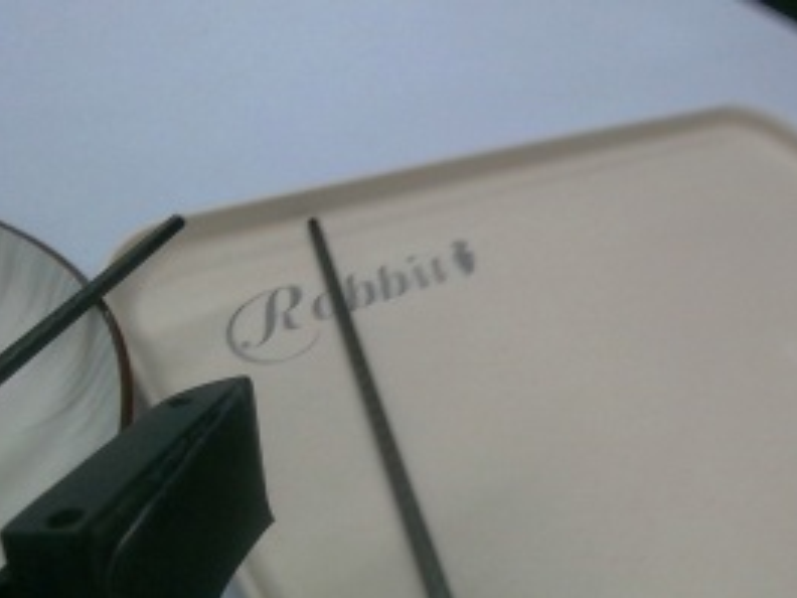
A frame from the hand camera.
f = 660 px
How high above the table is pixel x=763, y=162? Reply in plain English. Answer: It's 0.0 cm up.
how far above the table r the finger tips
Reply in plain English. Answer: The tips are 7.6 cm up.
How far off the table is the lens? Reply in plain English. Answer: The camera is at 15.9 cm.
